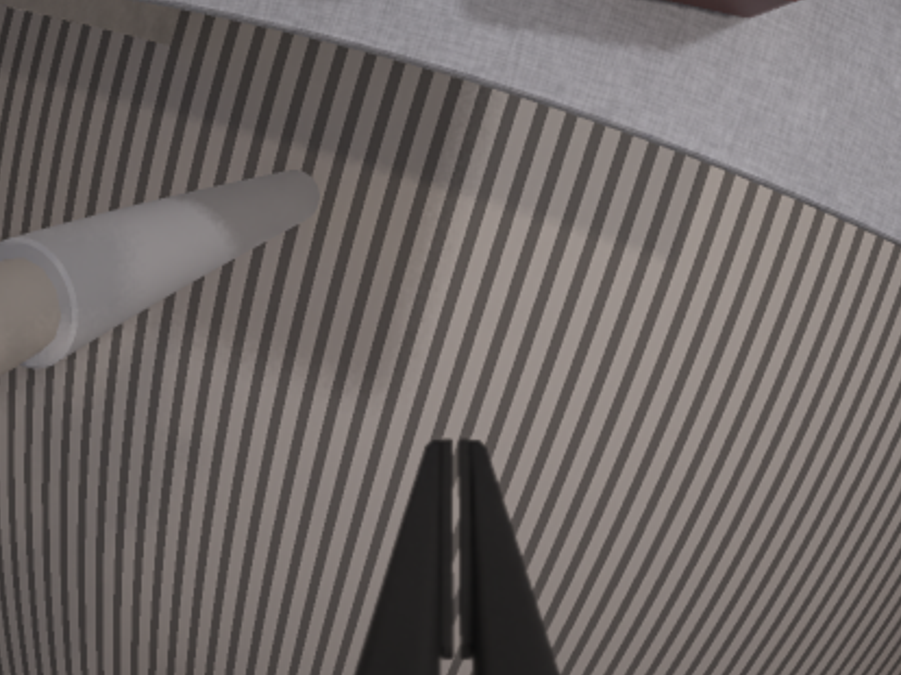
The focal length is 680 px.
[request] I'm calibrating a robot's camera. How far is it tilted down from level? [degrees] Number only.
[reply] 73
